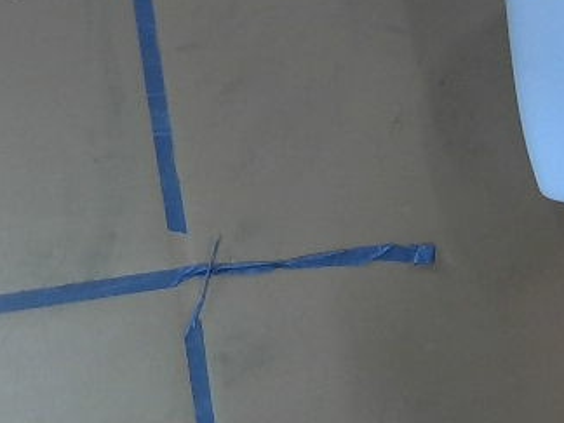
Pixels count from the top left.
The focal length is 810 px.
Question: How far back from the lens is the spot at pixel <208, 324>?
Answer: 17 in.

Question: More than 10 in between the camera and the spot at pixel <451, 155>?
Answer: yes

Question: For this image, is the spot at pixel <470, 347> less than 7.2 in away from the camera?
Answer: no

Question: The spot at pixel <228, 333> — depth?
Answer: Estimated at 18 in.

